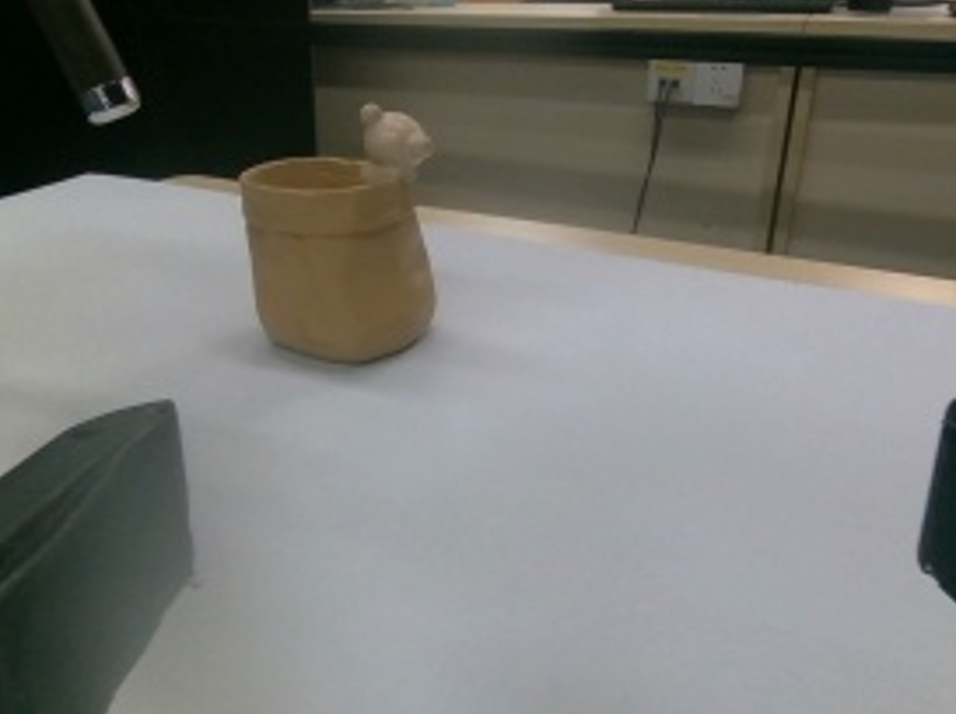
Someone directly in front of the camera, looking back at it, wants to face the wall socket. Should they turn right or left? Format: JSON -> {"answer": "left"}
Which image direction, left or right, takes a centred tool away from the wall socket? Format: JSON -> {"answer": "left"}
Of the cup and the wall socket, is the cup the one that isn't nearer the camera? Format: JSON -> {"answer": "no"}
